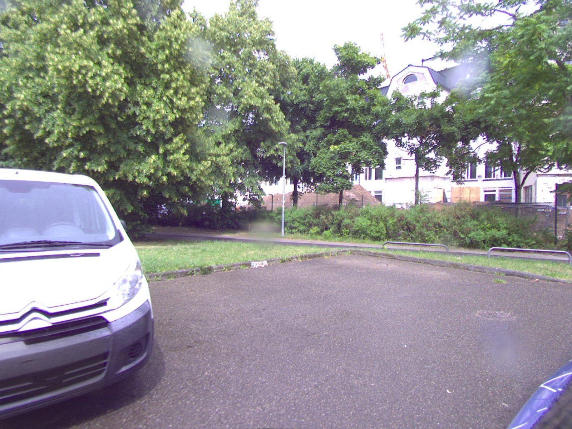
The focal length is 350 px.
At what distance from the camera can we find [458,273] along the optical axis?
8376 millimetres

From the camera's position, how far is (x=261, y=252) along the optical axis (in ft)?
35.9

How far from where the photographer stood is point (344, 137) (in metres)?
18.0

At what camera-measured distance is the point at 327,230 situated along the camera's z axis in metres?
18.7

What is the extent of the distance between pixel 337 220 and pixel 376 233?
218cm

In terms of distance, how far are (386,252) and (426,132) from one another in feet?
29.7

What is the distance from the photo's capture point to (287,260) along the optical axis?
31.9 feet

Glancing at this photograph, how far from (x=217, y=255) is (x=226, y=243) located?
3448mm

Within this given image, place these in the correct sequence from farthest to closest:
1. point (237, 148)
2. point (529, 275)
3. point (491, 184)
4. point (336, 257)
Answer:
point (491, 184), point (237, 148), point (336, 257), point (529, 275)

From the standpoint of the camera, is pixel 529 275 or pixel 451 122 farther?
pixel 451 122

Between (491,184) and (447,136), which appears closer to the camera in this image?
(447,136)

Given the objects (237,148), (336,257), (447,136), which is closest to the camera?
(336,257)

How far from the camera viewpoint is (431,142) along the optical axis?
16954mm

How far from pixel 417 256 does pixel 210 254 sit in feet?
19.3

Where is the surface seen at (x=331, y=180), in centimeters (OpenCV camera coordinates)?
(224, -163, 1767)

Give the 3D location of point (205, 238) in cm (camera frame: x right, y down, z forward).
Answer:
(-366, 106, 1580)

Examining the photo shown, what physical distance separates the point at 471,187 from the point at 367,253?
41.0 metres

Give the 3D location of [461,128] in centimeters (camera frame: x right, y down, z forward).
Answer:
(774, -365, 1612)

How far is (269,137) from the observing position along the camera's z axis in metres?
18.9

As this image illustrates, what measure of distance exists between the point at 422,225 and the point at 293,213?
263 inches

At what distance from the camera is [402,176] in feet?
162

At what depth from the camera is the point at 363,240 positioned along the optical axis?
1614cm

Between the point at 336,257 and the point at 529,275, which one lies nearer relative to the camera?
the point at 529,275
